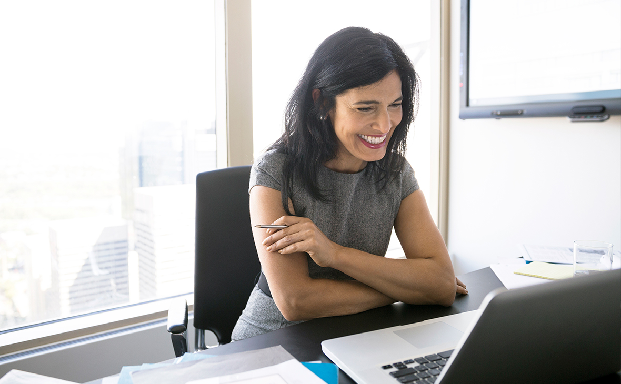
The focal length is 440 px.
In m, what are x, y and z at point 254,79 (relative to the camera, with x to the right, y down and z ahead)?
(-0.28, -0.56, 2.19)

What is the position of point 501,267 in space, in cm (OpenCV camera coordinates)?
(62, 24, 142)

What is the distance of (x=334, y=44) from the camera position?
1.21 m

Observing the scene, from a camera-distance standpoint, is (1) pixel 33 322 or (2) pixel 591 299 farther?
(1) pixel 33 322

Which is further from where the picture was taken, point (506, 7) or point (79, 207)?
point (506, 7)

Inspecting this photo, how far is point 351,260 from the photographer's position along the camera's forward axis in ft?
3.62

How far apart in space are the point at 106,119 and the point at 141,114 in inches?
5.9

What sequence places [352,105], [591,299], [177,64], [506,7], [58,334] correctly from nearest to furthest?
[591,299]
[352,105]
[58,334]
[177,64]
[506,7]

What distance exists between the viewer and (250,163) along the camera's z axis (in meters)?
2.18

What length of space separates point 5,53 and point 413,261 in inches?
62.9

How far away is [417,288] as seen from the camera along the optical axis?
3.62ft

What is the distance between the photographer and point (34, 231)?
1.68m

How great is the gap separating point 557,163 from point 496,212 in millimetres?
458

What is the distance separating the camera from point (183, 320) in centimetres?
116

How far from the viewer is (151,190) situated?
6.41 feet

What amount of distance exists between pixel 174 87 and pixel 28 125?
61cm

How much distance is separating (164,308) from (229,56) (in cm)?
118

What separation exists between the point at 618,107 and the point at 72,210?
2.38 m

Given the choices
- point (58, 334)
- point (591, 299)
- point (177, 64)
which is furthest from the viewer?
point (177, 64)

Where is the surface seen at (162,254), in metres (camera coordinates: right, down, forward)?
(-0.68, 0.29, 2.02)

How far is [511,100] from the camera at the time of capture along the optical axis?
7.91 ft

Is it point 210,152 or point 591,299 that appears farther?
point 210,152

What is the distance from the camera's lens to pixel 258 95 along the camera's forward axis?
2207mm
